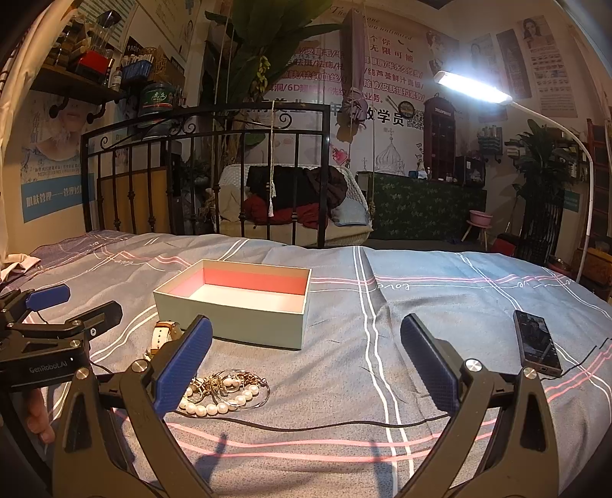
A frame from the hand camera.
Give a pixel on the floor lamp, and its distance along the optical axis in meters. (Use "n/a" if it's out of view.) 474,90, 0.338 metres
